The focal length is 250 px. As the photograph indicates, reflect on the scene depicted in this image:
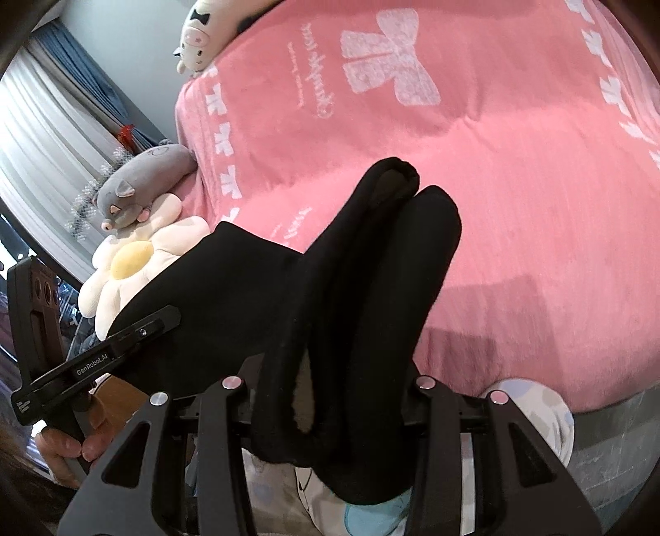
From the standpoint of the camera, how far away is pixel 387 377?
73mm

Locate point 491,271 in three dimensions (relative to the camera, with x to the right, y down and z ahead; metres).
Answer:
(0.195, 0.005, 0.256)

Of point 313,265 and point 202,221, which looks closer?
point 313,265

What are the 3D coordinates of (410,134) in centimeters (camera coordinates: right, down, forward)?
(19.6, -31.5, 52.0)

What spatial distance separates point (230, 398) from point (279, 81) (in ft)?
2.454

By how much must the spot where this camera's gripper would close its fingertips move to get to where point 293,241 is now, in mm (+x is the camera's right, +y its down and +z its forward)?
(-68, -86, 366)

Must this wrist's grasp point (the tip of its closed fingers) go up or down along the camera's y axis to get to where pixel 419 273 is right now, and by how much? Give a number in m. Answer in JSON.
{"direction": "up", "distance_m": 0.034}

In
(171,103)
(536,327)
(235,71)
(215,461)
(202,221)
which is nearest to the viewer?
(215,461)

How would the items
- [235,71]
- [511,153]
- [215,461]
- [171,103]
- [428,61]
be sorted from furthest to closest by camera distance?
[171,103] → [235,71] → [428,61] → [511,153] → [215,461]

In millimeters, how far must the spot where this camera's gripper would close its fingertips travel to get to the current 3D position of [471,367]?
197

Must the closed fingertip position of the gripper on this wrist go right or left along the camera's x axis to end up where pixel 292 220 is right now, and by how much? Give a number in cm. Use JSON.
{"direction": "left", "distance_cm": 8.0}

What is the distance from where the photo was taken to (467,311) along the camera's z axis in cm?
25.4

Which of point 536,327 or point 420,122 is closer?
point 536,327

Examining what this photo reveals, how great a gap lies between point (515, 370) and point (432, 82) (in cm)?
57.6

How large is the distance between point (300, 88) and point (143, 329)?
663 mm

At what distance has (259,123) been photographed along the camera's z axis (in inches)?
25.44

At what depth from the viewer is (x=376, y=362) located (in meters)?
0.075

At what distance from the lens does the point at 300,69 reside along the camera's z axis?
519mm

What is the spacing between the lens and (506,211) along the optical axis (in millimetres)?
278

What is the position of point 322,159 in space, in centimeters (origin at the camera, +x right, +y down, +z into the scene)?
(-1.5, -28.6, 63.7)

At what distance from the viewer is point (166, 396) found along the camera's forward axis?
6.5 cm

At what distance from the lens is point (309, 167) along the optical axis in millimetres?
661

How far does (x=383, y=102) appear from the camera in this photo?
50.1 cm

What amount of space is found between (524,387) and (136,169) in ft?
3.487

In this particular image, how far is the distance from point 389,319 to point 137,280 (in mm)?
769

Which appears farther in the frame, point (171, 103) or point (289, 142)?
point (171, 103)

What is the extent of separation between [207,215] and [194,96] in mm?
469
